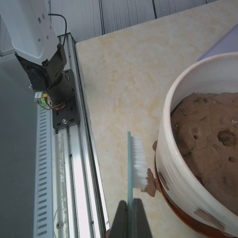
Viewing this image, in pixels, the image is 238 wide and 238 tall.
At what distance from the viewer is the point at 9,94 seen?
0.465 meters

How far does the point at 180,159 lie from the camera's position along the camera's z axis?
4.61 inches

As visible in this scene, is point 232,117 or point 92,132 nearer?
point 232,117

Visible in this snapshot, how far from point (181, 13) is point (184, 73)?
49.2 cm

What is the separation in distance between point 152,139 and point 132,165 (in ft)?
0.709

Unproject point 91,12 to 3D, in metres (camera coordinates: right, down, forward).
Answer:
(-0.106, -0.403, 0.566)

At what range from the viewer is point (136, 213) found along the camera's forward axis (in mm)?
74

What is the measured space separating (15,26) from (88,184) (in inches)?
11.75

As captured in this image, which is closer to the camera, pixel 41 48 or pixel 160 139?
pixel 160 139

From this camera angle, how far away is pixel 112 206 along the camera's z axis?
262 mm

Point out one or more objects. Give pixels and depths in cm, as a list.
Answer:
- scrub brush [138, 162]: 10.6 cm

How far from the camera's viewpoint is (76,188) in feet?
0.953

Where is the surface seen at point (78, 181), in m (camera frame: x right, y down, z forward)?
(-0.089, 0.129, 0.298)

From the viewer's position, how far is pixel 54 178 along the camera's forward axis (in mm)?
308

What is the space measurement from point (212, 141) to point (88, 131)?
0.927 feet

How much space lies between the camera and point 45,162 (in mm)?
331

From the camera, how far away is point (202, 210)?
4.53 inches

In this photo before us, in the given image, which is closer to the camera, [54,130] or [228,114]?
[228,114]
